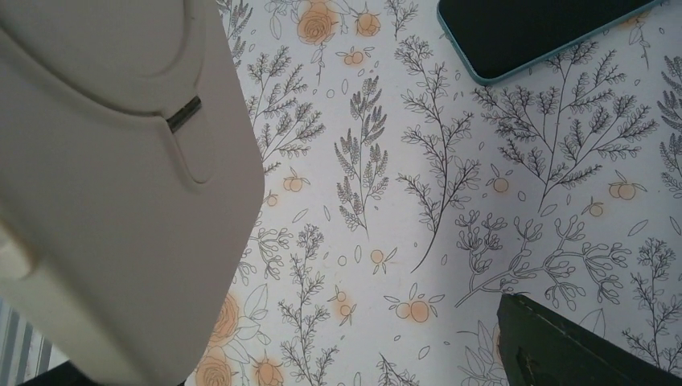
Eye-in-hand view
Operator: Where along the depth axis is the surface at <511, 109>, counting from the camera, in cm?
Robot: 22.0 centimeters
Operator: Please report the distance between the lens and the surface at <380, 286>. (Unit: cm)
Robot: 22.0 centimeters
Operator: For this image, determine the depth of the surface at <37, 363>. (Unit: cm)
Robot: 25.4 centimeters
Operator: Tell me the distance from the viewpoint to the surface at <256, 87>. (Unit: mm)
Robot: 256 millimeters
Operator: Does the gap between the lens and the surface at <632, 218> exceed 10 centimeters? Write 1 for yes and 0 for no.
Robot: 1
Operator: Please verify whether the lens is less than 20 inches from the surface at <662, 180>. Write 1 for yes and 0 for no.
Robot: 1
